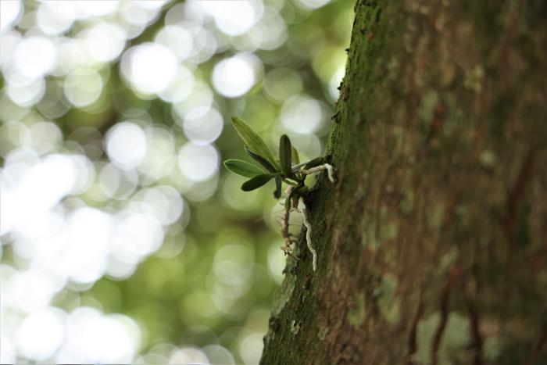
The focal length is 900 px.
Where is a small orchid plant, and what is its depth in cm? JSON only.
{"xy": [280, 176], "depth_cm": 49.8}
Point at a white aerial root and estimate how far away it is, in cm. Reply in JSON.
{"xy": [309, 234], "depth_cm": 46.3}
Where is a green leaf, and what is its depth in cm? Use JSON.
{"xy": [253, 141], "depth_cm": 53.1}
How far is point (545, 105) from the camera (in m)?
0.384
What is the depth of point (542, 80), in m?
0.386
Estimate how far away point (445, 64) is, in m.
0.404
